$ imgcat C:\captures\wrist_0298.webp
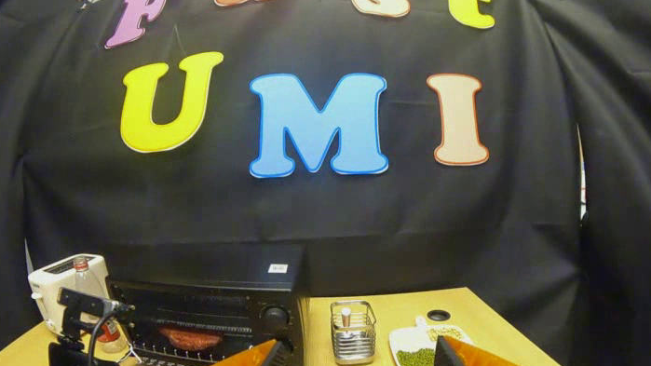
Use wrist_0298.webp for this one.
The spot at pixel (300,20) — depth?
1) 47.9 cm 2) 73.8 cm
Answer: 2)
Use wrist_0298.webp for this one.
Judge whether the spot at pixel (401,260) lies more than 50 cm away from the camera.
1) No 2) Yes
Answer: 2)
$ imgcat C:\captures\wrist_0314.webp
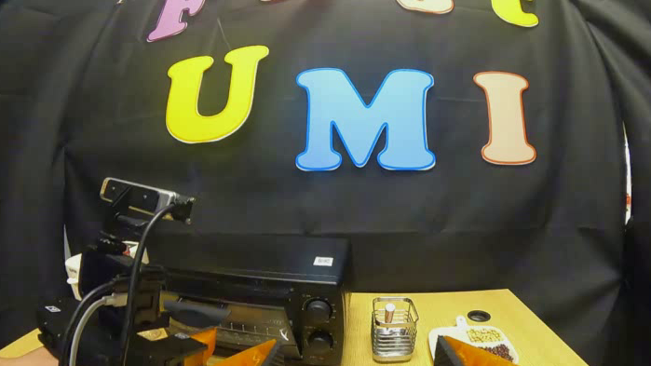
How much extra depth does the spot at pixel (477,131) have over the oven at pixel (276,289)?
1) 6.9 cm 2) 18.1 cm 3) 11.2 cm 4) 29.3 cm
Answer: 4)
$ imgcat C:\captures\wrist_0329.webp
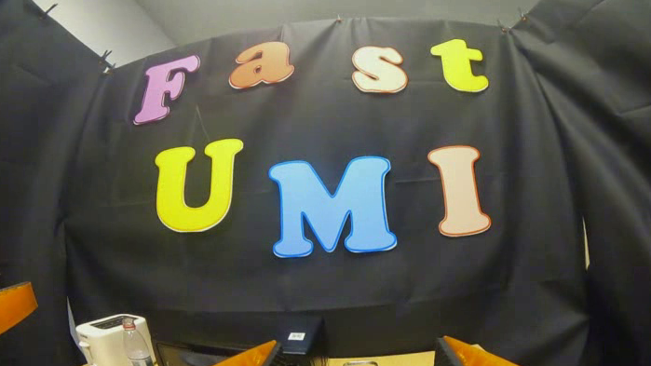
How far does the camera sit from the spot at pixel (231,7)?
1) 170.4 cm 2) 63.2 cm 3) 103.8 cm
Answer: 1)
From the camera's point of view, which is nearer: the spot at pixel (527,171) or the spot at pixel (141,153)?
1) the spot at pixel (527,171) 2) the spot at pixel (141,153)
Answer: 1)
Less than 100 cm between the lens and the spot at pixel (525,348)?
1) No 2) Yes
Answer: 2)
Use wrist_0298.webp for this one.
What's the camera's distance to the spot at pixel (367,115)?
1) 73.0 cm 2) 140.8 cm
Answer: 1)
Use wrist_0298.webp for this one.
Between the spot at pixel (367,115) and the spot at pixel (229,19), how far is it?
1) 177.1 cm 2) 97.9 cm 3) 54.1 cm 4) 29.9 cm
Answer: 3)
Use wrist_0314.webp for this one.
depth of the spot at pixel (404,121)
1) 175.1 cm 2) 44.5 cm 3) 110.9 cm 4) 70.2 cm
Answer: 4)
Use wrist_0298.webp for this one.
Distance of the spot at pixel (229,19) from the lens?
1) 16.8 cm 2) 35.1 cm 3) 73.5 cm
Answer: 3)
